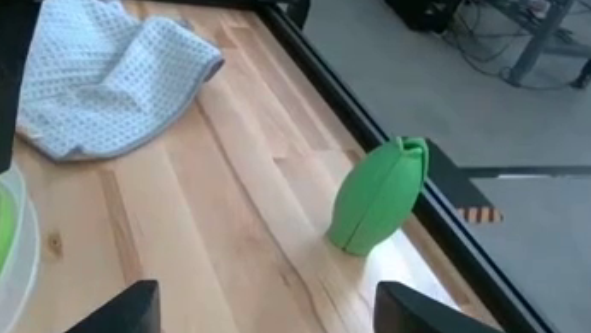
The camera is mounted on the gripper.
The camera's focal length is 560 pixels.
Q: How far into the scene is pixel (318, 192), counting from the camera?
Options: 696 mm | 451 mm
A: 451 mm
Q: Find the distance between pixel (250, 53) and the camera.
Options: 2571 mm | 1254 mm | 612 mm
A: 612 mm
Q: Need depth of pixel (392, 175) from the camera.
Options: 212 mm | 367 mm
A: 367 mm
